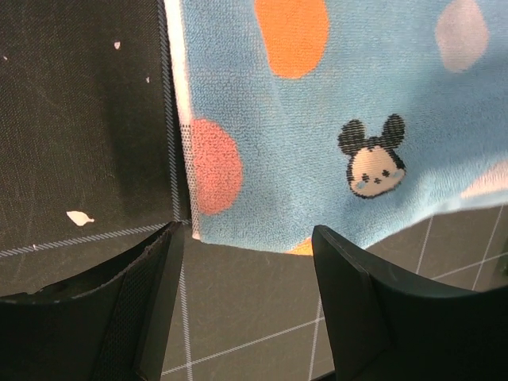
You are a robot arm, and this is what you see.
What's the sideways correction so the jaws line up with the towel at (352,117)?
right by 63 millimetres
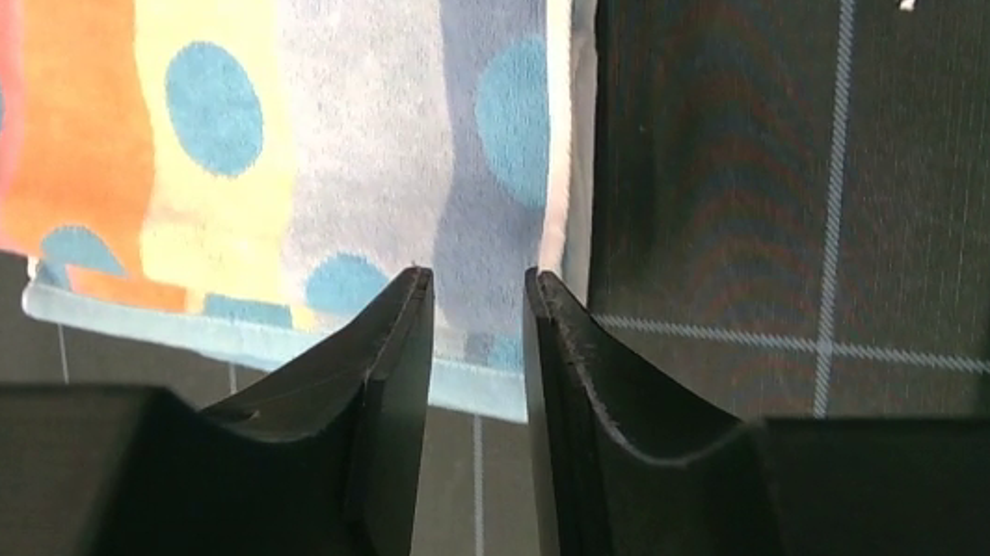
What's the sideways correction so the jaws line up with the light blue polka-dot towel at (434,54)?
left by 13 millimetres
